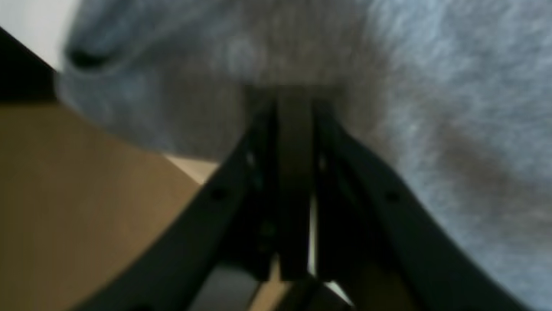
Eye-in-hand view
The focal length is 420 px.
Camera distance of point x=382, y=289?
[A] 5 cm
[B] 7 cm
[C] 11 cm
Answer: [B]
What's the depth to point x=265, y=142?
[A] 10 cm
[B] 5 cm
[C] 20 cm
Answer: [A]
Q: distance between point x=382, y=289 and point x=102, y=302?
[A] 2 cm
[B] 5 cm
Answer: [B]
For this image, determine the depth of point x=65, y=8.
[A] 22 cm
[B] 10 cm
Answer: [A]
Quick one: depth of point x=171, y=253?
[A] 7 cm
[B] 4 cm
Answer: [A]
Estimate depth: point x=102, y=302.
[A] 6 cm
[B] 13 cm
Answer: [A]
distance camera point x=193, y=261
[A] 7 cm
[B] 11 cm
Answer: [A]
